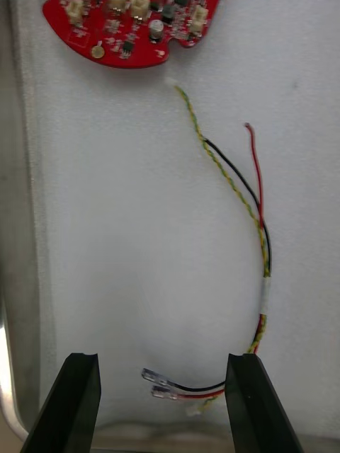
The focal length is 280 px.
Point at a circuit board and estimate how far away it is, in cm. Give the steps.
Pixel: (116, 33)
Edge pixels: (57, 34), (205, 34)
Apparent size = 205 - 57 = 148 px
Physical size ≈ 7.2 cm
Distance = focal length · physical size / apparent size = 280 · 7.2 / 148 = 13.6 cm
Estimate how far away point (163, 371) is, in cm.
18.3
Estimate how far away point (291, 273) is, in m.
0.17
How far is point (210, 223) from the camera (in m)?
0.16
